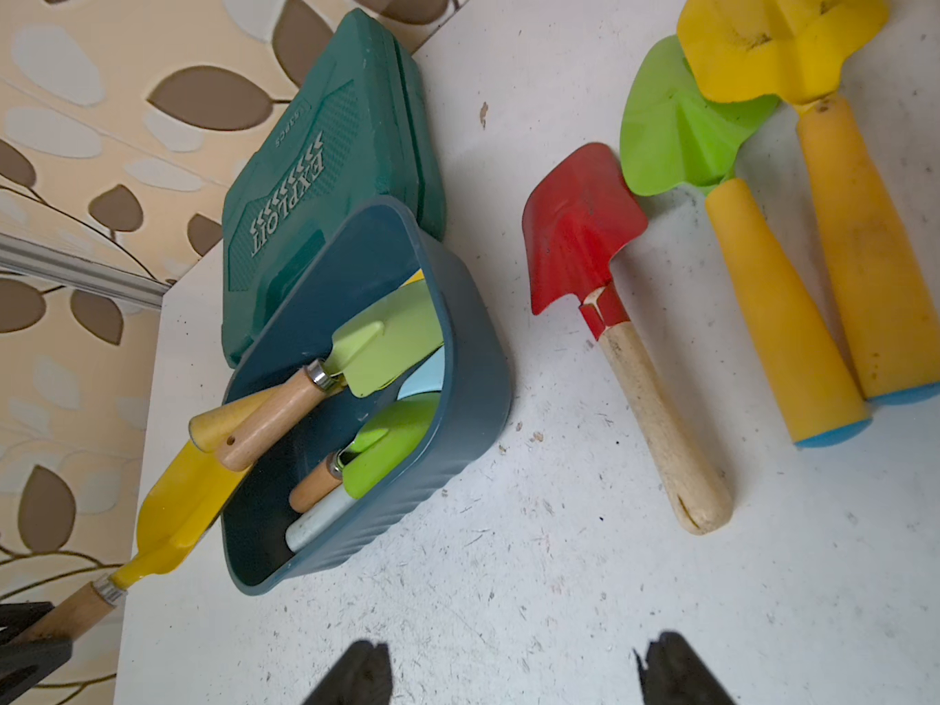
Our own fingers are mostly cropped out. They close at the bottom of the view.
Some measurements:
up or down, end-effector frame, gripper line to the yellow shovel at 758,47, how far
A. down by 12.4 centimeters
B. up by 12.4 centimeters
B
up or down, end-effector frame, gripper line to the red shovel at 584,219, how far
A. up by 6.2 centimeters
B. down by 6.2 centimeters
A
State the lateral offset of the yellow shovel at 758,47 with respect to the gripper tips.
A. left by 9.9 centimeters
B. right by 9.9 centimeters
B
